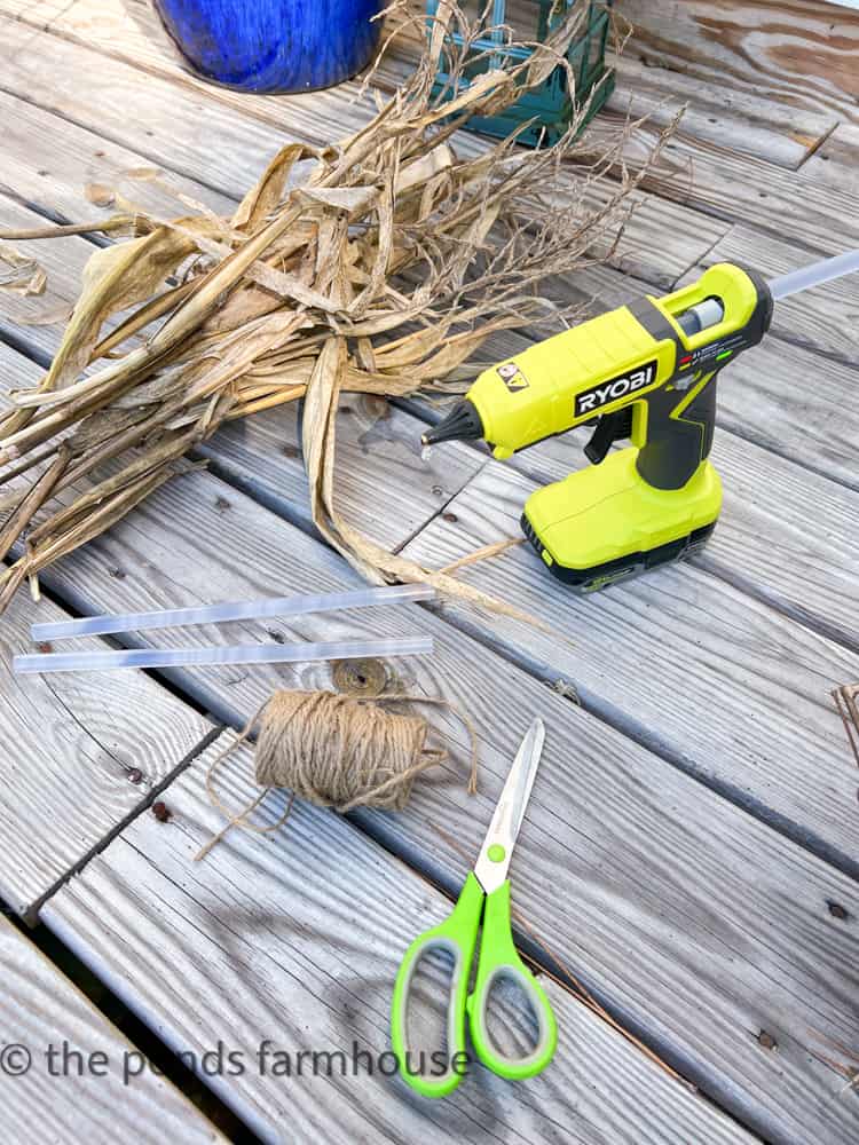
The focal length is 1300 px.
<question>Check whether the distance from the camera to the yellow glue gun body exceeds 50 cm.</question>
<answer>yes</answer>
<question>Check whether the distance from the camera to the scissors exceeds 140 cm.</question>
<answer>no</answer>
<question>Check whether the distance from the camera to the jute twine string exceeds 40 cm.</question>
<answer>yes</answer>
<question>Check whether the distance from the camera to the silver metal blade at x=509, y=811 exceeds 30 cm.</question>
<answer>yes</answer>
